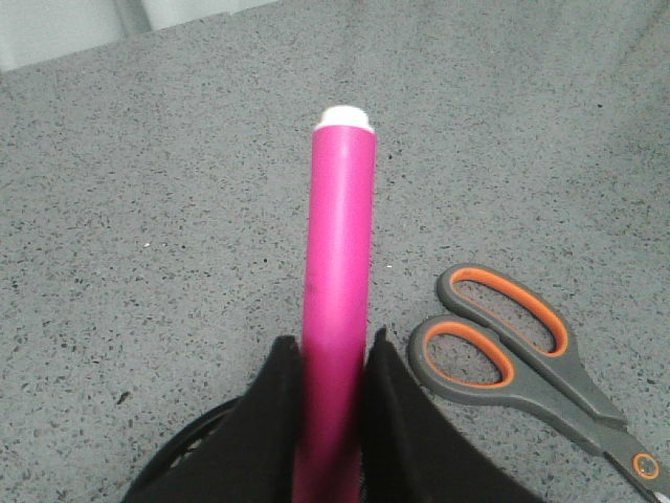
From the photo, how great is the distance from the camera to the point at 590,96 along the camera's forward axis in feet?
1.34

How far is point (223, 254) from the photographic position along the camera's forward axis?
0.940 ft

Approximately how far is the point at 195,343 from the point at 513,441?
15.4 centimetres

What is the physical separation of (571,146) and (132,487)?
349 millimetres

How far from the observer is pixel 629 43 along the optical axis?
46.6 centimetres

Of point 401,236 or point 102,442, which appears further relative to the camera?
point 401,236

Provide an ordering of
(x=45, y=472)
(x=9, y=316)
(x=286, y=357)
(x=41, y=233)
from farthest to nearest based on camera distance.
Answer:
(x=41, y=233)
(x=9, y=316)
(x=45, y=472)
(x=286, y=357)

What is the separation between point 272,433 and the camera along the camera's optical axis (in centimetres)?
7.6

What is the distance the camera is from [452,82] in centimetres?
40.9

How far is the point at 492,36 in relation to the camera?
0.46 m

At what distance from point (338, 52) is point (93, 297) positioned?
0.27 m

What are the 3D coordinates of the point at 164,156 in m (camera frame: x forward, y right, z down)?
(0.330, -0.109, -0.047)

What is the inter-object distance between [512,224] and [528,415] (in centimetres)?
11.9

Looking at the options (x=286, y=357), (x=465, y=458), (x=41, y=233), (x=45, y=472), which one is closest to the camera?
(x=465, y=458)

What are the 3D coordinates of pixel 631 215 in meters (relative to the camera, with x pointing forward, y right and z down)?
(0.331, 0.188, -0.010)

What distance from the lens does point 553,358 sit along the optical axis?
9.87 inches

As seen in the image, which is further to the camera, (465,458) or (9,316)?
(9,316)

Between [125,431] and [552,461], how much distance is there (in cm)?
18.6

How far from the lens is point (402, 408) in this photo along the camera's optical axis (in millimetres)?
84

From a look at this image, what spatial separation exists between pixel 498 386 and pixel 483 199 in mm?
129

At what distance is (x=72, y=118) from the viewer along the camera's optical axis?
34.5 centimetres

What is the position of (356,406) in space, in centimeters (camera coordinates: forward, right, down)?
(10.3, 0.4, 3.5)

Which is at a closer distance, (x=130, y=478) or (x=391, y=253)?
(x=130, y=478)
